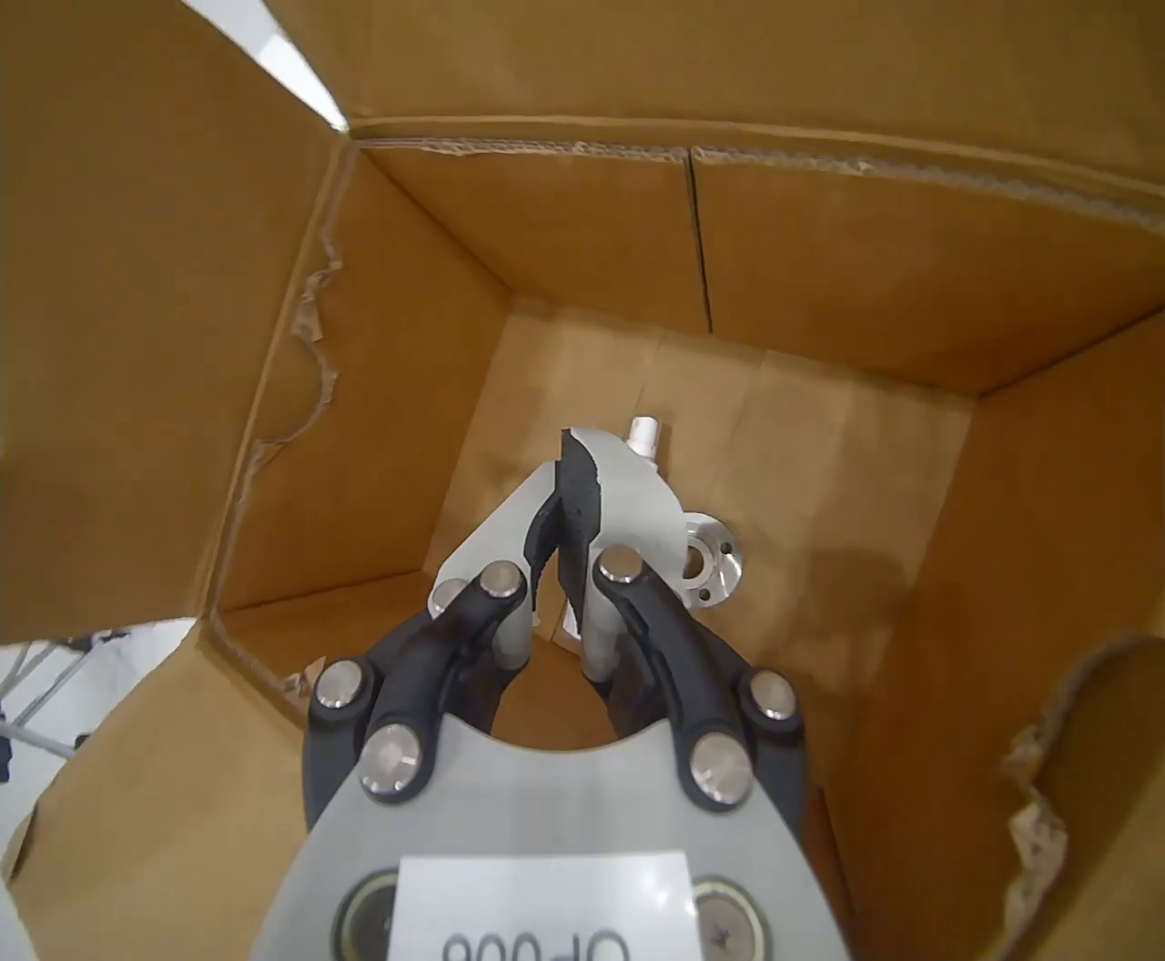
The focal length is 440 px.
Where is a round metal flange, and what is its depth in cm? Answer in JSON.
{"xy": [714, 569], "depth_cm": 24.8}
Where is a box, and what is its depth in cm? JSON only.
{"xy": [867, 251], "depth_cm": 13.6}
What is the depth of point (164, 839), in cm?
13.8
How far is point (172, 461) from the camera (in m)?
0.164
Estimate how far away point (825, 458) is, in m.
0.236
